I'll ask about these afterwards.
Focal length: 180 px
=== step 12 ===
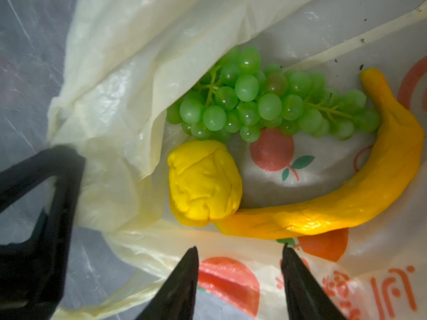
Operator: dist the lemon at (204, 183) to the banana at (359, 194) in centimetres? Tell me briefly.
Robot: It's about 11.6 centimeters.
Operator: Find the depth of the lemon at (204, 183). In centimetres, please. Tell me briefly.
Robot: 13.5 centimeters.
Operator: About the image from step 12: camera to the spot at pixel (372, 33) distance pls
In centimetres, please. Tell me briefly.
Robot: Maybe 12.8 centimeters.
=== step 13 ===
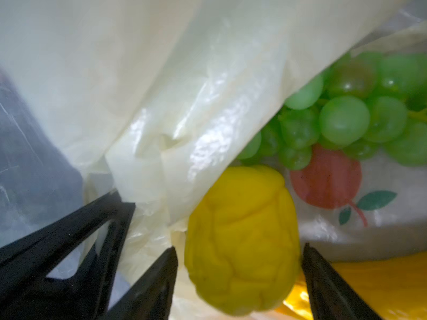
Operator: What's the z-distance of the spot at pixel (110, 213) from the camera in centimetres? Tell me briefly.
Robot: That's 11.9 centimeters.
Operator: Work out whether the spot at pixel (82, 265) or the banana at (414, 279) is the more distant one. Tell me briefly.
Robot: Farther: the spot at pixel (82, 265)
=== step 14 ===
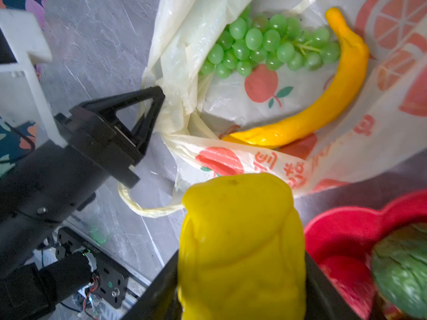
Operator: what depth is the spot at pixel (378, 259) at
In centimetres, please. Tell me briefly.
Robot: 14.2 centimeters from the camera.
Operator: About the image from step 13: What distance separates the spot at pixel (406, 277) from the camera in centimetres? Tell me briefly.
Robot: That's 8.2 centimeters.
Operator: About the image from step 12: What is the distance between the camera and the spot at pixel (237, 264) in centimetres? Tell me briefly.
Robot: Approximately 13.8 centimeters.
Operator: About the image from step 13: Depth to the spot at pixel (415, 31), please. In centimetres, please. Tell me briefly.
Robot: I'd estimate 7.7 centimeters.
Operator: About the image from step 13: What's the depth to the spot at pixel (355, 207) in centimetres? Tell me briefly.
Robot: Around 10.2 centimeters.
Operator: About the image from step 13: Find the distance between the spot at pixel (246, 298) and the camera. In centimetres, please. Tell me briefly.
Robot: Estimated at 8.0 centimeters.
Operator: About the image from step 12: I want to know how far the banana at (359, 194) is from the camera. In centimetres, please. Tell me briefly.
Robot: Roughly 12.1 centimeters.
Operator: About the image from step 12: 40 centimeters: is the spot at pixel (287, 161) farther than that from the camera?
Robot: no
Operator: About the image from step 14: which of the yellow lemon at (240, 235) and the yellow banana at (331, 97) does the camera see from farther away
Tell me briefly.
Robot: That's the yellow banana.
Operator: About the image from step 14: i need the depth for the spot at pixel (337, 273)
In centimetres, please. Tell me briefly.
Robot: The camera is 15.4 centimeters from the spot at pixel (337, 273).
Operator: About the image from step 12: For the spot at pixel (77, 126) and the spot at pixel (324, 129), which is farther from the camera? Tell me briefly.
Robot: Looks like the spot at pixel (324, 129).
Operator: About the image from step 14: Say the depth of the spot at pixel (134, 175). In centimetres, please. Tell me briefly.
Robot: It's about 18.7 centimeters away.
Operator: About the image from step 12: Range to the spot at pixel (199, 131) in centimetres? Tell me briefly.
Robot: Around 14.7 centimeters.
